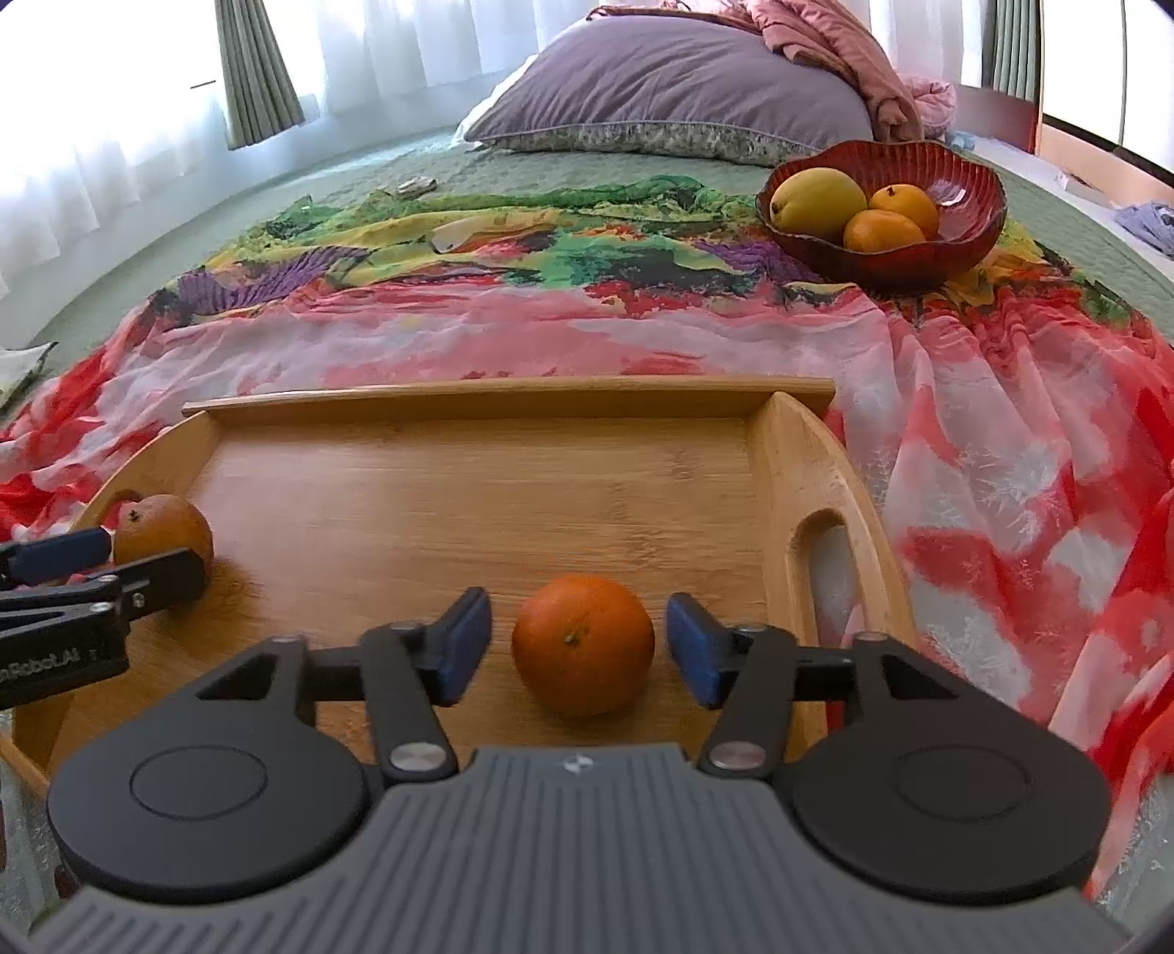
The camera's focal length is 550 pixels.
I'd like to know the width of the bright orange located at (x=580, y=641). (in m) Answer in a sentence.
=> I'd say 0.04 metres.
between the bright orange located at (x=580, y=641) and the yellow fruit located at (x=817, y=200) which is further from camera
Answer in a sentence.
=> The yellow fruit is more distant.
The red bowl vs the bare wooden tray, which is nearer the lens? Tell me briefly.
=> the bare wooden tray
